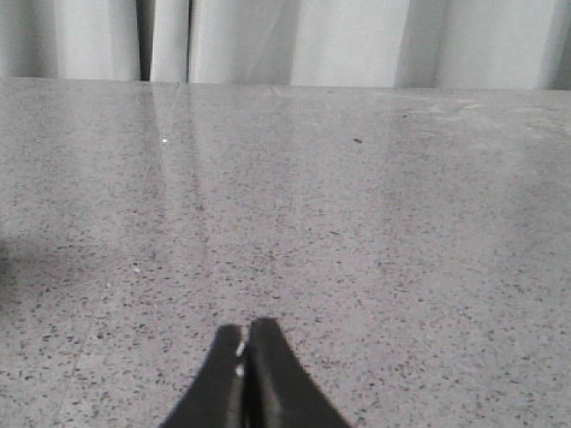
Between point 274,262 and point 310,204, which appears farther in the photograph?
point 310,204

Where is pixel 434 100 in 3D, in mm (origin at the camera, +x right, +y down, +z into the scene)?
(154, -118, 628)

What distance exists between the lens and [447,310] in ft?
0.936

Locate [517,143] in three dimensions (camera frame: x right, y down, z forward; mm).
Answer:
(195, -59, 517)

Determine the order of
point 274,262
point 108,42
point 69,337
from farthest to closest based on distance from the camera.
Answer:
point 108,42 > point 274,262 > point 69,337

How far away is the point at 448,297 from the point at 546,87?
0.501m

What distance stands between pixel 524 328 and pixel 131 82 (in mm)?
497

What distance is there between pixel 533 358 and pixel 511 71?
1.704ft

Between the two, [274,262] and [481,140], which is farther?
[481,140]

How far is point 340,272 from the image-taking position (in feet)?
1.015

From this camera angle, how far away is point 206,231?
1.118 feet

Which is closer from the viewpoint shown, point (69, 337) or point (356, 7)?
point (69, 337)

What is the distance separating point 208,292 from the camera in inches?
11.24

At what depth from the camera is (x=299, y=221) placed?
0.359 metres

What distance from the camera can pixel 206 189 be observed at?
0.395 metres

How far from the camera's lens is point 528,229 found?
36.9cm

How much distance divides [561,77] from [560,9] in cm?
9.0

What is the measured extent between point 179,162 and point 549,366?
279 millimetres

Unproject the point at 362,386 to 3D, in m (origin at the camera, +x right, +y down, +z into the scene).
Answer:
(0.030, 0.067, 0.235)

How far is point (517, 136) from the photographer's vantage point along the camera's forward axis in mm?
534

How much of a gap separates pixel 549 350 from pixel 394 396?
0.259 feet

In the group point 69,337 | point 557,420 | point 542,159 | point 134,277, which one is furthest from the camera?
point 542,159

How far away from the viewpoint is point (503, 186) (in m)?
0.428
